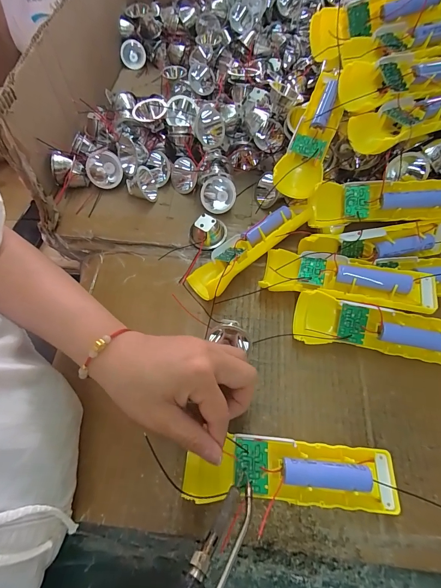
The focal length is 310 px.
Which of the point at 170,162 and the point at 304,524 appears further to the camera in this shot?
the point at 170,162

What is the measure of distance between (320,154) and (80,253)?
29.1cm

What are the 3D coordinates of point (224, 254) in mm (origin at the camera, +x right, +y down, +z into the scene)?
(4, -45, 343)

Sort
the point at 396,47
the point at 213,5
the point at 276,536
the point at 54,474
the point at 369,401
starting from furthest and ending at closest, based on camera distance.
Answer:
the point at 213,5, the point at 396,47, the point at 369,401, the point at 276,536, the point at 54,474

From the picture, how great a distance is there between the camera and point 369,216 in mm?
330

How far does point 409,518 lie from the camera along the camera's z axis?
241 millimetres

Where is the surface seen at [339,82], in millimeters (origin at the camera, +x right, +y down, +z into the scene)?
(122, -219, 312)

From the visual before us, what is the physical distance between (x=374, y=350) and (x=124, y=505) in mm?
255

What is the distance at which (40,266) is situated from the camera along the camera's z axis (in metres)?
0.26

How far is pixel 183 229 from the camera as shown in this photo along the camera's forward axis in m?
0.36

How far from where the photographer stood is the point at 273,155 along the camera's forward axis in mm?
381

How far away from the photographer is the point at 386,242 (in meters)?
0.32

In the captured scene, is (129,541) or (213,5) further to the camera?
(213,5)

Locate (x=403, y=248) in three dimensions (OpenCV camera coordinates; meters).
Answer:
(0.186, -0.047, 0.317)

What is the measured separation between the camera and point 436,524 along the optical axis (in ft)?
0.78

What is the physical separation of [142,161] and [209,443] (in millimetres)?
315

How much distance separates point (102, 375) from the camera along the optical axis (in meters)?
0.22

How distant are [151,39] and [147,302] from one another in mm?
457

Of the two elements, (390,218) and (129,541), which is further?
(390,218)

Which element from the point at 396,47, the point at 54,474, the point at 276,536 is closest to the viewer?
the point at 54,474

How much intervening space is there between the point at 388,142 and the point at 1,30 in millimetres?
1411

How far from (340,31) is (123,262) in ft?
1.18

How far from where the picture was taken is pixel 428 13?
0.32 metres
